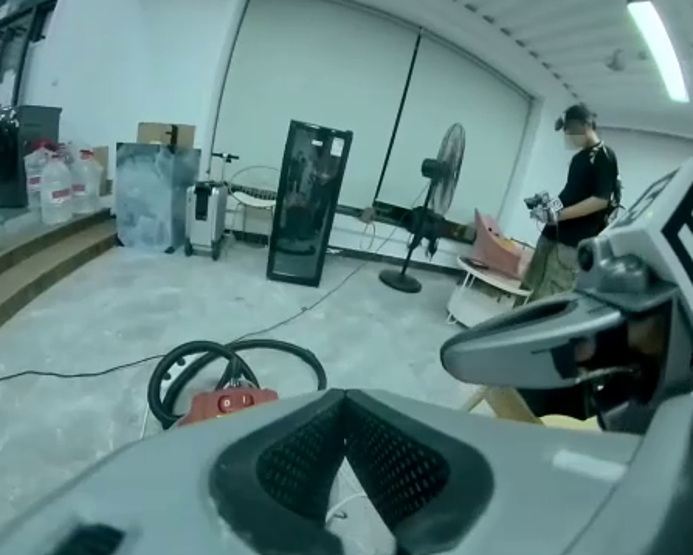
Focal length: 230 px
Operator: Which is more close to camera, the point at <296, 273> or the point at <486, 92>?
Robot: point at <296, 273>
Operator: Calculate the distance from the point at <324, 135> to the point at <397, 241>. [m] Number only.
Robot: 1.52
Operator: I need to know which is nearer the camera, the point at <230, 166> or the point at <197, 282>.
Robot: point at <197, 282>
Operator: distance camera the point at <324, 135>
[m] Number only.
Robot: 1.29
